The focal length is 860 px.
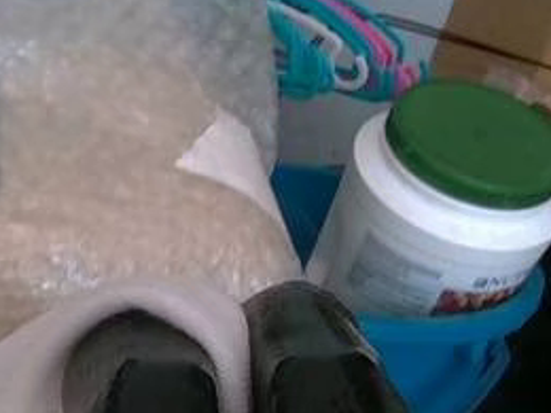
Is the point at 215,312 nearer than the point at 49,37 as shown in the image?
Yes

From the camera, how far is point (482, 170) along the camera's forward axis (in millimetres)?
582

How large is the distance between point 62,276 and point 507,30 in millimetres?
695

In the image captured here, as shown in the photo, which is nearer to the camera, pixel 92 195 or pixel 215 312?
pixel 215 312

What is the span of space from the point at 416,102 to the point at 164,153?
350 mm

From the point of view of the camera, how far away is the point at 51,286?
0.821 feet

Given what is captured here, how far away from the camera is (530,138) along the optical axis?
24.20 inches

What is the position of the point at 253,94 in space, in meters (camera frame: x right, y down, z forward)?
(-0.009, -0.044, 0.341)

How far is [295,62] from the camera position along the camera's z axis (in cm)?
66.7

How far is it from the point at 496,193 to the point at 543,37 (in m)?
0.303

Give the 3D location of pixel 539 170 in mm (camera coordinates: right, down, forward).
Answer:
(169, -22, 591)

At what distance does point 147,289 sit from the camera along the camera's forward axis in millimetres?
88

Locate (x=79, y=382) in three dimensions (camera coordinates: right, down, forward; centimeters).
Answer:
(-2.1, 1.9, 8.9)

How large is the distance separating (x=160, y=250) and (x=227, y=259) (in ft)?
0.075

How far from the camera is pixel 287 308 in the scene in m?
0.088

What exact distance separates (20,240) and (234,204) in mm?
76

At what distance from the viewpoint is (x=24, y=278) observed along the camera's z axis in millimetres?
248

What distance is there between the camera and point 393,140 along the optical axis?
0.608 meters

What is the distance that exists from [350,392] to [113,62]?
0.851 ft

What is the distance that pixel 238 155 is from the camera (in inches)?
12.27
